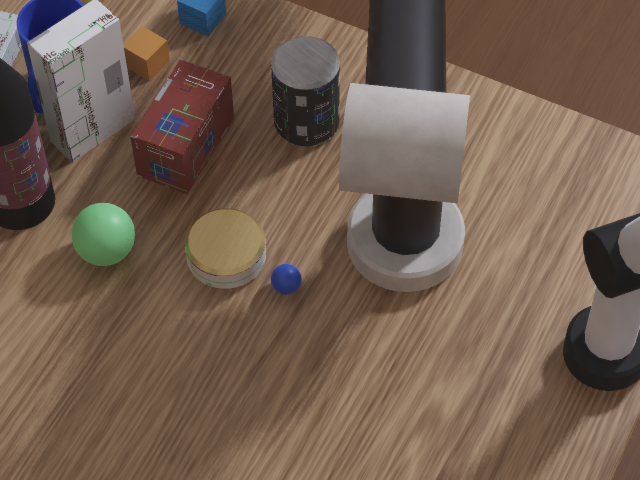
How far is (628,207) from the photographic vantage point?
177.9 centimetres

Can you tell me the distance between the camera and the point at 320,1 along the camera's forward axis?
9.075ft

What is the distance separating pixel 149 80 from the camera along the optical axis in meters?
1.879

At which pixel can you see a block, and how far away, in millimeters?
[146, 53], 1855 millimeters

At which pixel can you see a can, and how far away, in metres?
(306, 91), 1.740 metres

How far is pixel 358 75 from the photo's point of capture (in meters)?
1.883

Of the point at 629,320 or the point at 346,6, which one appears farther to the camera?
the point at 346,6

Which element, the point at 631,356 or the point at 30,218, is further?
the point at 30,218

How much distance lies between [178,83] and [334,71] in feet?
0.572

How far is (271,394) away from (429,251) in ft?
0.738

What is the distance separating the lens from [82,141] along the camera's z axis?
180.4cm

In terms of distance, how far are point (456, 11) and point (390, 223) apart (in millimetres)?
1159

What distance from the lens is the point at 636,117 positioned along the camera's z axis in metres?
2.625

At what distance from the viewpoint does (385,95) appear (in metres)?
1.382

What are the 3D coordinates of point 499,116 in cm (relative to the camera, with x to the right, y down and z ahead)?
(20.4, -14.0, 184.9)

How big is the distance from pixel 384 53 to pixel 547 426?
429mm

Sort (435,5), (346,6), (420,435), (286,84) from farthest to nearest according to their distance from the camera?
(346,6) → (286,84) → (420,435) → (435,5)

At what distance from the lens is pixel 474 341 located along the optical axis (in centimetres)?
168.7

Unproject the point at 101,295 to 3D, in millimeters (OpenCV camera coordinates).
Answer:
(-231, 59, 1721)
